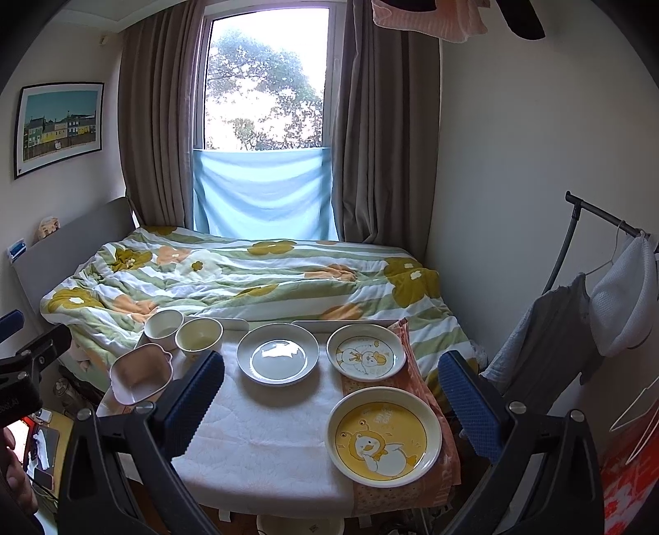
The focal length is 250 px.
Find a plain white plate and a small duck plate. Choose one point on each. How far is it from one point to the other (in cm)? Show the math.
Plain white plate: pixel (278, 358), depth ≈ 53.0 cm
Small duck plate: pixel (367, 357), depth ≈ 54.5 cm
Offset across the image ≈ 19.6 cm
Depth offset = 54.5 − 53.0 = 1.5 cm
Total distance = √(offset across the image² + depth offset²) = √(19.6² + 1.5²) = 19.7 cm
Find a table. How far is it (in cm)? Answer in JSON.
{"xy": [264, 445], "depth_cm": 35.0}
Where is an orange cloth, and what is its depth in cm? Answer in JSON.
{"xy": [412, 490], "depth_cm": 27.8}
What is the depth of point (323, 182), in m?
1.612
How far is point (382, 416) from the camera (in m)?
0.401
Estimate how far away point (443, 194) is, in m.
1.285
